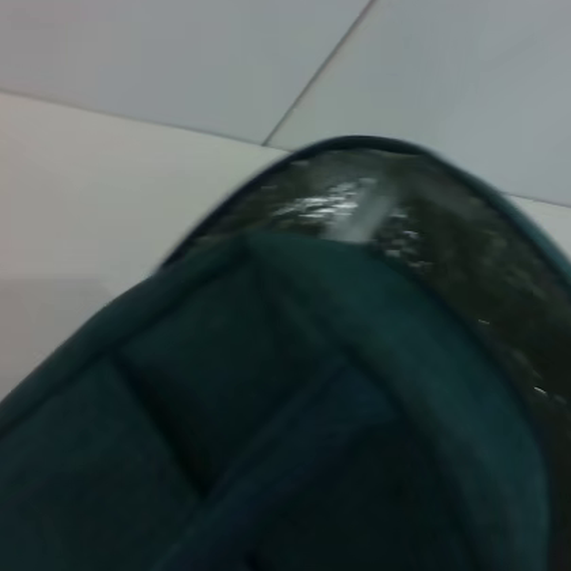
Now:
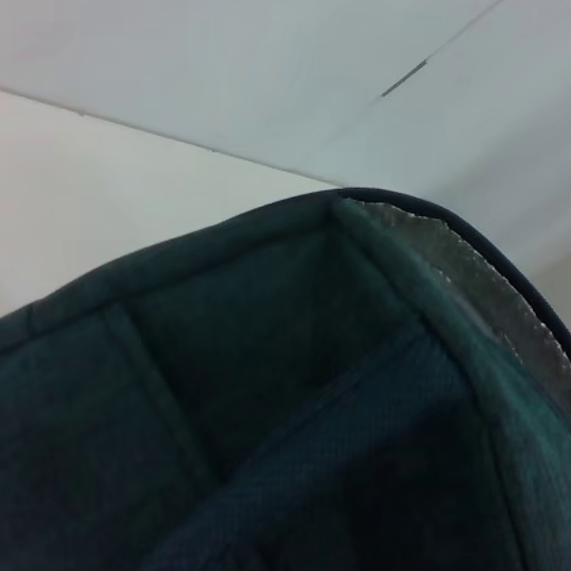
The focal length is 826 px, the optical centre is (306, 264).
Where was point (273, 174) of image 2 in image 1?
out of view
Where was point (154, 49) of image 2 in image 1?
[486, 122]
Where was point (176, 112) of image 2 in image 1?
[503, 170]
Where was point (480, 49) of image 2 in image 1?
out of view
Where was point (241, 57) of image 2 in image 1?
[561, 119]
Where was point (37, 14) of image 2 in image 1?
[398, 107]
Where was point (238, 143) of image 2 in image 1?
[559, 192]
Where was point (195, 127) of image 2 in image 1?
[519, 181]
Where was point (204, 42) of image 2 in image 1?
[528, 111]
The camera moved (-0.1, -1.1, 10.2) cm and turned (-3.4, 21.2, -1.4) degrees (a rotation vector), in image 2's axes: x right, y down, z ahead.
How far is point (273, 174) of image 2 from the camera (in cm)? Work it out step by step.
In image 1: out of view, so can't triangulate
Depth ≈ 68.3 cm
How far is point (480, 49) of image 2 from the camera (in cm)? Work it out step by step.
In image 1: out of view, so can't triangulate
Depth ≈ 64.3 cm
